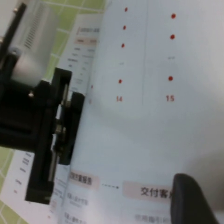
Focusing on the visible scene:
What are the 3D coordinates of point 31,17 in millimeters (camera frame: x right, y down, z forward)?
(-61, -71, 214)

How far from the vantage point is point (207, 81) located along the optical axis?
0.419ft

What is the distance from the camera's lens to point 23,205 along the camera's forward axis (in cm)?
37.1

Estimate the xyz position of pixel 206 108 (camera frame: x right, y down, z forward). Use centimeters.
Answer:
(4.1, -0.1, 12.5)

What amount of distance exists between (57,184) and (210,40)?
26.0 centimetres

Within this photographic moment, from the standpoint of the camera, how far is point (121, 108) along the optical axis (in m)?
0.139

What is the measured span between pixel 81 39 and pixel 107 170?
0.956 feet

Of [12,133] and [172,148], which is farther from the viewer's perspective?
[12,133]

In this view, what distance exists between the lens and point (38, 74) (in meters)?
0.210

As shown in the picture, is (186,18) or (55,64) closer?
(186,18)

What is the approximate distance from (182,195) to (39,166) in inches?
5.53

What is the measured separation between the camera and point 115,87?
143mm

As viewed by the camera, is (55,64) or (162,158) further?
(55,64)

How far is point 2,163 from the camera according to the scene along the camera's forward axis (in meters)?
0.435

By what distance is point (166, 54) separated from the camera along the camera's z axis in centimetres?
13.6

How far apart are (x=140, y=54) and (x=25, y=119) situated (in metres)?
0.119

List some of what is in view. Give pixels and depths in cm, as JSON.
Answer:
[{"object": "page", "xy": [164, 70], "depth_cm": 13.4}]

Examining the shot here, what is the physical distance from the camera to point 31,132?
0.221 meters
